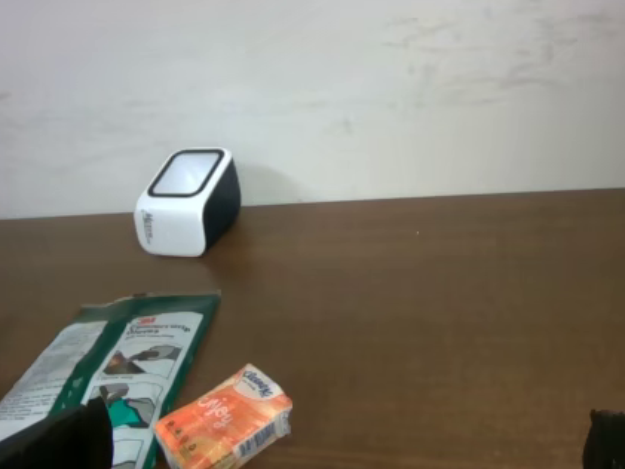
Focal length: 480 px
[INFO] breadth of the orange packet at (213, 434): 4.8 centimetres
[INFO] the orange packet at (213, 434) size along longest axis: 7.6 centimetres
[INFO] depth reading for the orange packet at (213, 434): 28.2 centimetres
